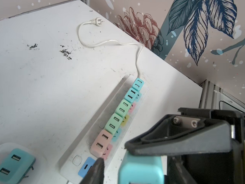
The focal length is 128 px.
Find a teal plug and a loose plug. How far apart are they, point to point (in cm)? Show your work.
Teal plug: at (13, 167), depth: about 19.2 cm
Loose plug: at (96, 21), depth: about 54.1 cm
Offset across the image: about 37.4 cm
Depth offset = 54.1 - 19.2 = 34.9 cm
Straight-line distance = sqrt(offset across the image^2 + depth offset^2) = sqrt(37.4^2 + 34.9^2) = 51.2 cm
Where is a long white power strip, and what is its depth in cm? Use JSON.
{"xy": [81, 146], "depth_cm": 27.4}
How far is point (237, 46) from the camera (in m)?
0.471
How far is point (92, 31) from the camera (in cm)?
52.8
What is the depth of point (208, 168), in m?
0.114
